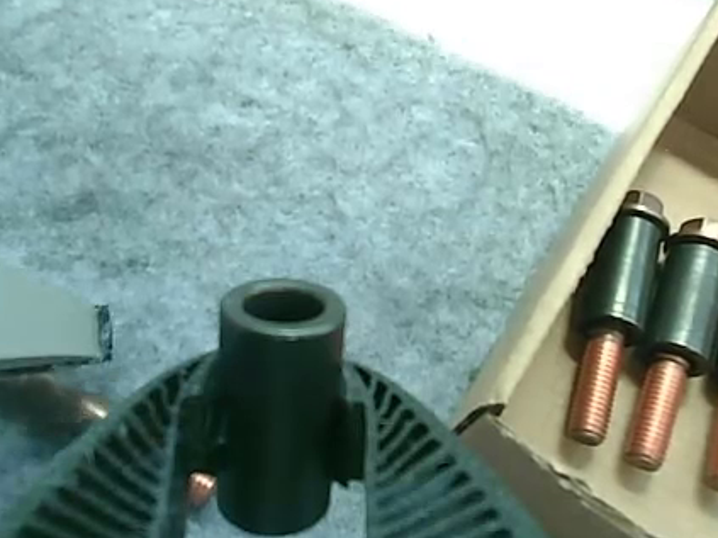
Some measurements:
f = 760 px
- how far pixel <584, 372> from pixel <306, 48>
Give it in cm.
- 13.7cm
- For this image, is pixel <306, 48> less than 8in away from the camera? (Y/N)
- N
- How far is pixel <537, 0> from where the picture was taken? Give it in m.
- 0.283m
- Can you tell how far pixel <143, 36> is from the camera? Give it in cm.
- 24.7cm
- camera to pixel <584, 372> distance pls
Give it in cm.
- 20.9cm
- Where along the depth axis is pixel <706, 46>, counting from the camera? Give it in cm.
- 20.9cm
